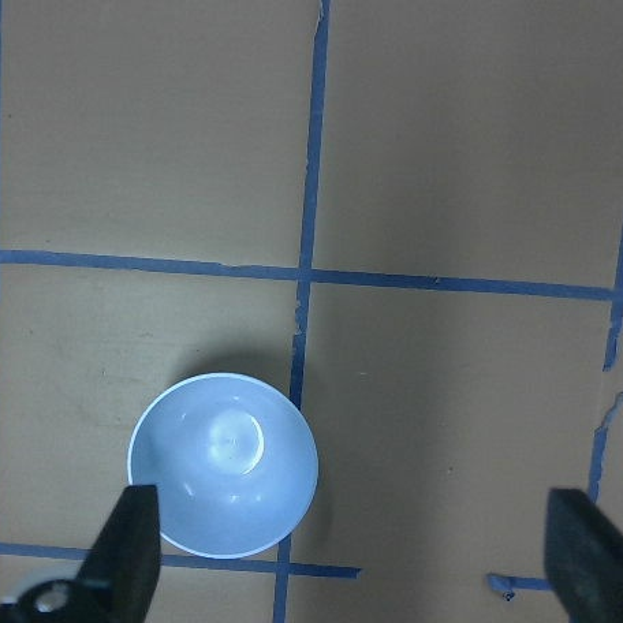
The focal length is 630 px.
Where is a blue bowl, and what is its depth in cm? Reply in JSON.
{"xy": [223, 444], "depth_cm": 49.9}
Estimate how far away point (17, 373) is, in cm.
50.5
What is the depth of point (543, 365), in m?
0.493
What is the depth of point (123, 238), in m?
0.489
